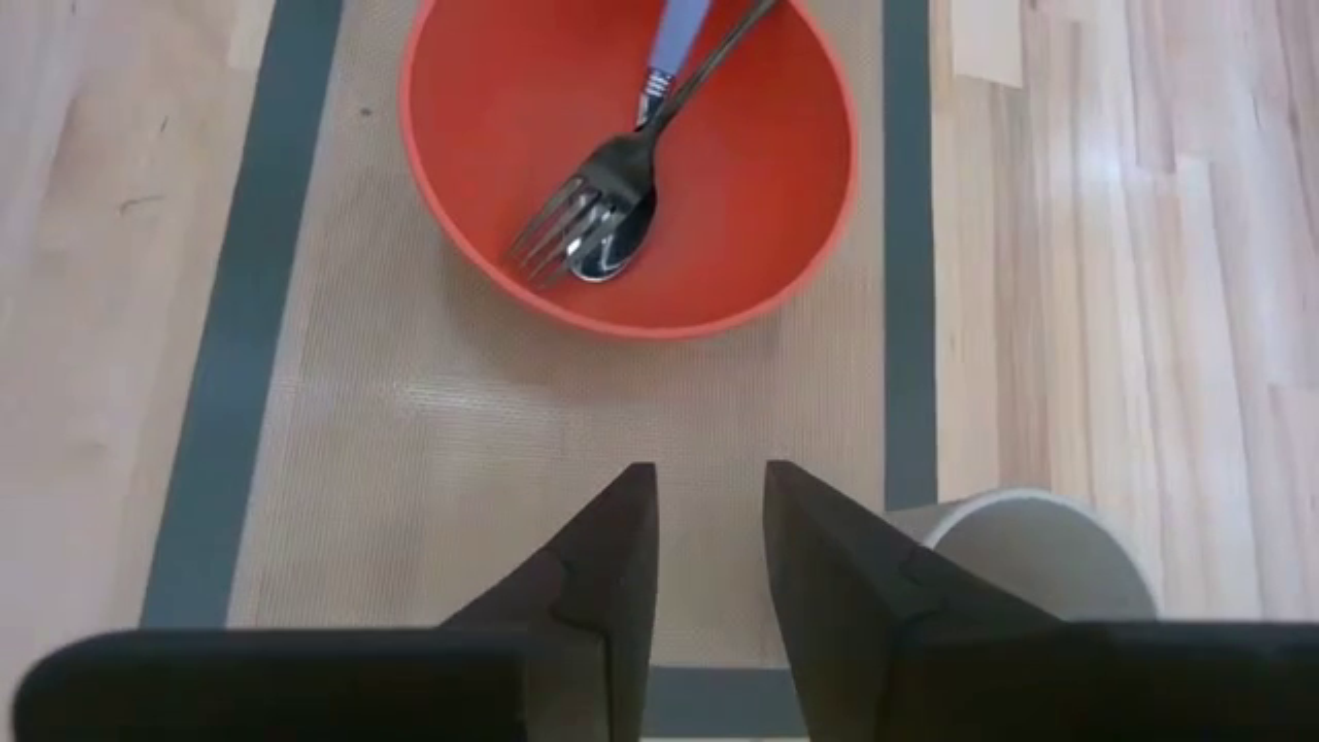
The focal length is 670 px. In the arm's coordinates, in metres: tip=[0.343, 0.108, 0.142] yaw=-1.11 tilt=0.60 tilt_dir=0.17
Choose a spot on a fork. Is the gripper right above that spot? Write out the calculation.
Fork: pixel (588, 207)
Spot straight below the gripper: (602, 505)
Gap right in the image ~ -0.012 m
Gap up in the image ~ 0.108 m
Image right, in the arm's axes = (cos(yaw), sin(yaw)) = (cos(-1.11), sin(-1.11)) = (0.445, -0.896)
Image up, in the arm's axes = (-sin(yaw), cos(yaw)) = (0.896, 0.445)
Move = gap right * image right + gap up * image up = -0.012 * (0.445, -0.896) + 0.108 * (0.896, 0.445) = (0.091, 0.059) m
Target = tip + move = (0.343, 0.108) + (0.091, 0.059) = (0.434, 0.167) m
Distance to move = sqrt(0.091**2 + 0.059**2) = 0.108 m
Lined up (within 0.02 m)? 0.108 >= 0.02, so no
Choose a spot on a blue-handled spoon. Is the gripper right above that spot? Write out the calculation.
Blue-handled spoon: pixel (677, 42)
Spot straight below the gripper: (602, 505)
Gap right in the image ~ 0.016 m
Gap up in the image ~ 0.162 m
Image right, in the arm's axes = (cos(yaw), sin(yaw)) = (cos(-1.11), sin(-1.11)) = (0.445, -0.896)
Image up, in the arm's axes = (-sin(yaw), cos(yaw)) = (0.896, 0.445)
Move = gap right * image right + gap up * image up = 0.016 * (0.445, -0.896) + 0.162 * (0.896, 0.445) = (0.152, 0.058) m
Target = tip + move = (0.343, 0.108) + (0.152, 0.058) = (0.495, 0.166) m
Distance to move = sqrt(0.152**2 + 0.058**2) = 0.163 m
Lined up (within 0.02 m)? 0.163 >= 0.02, so no
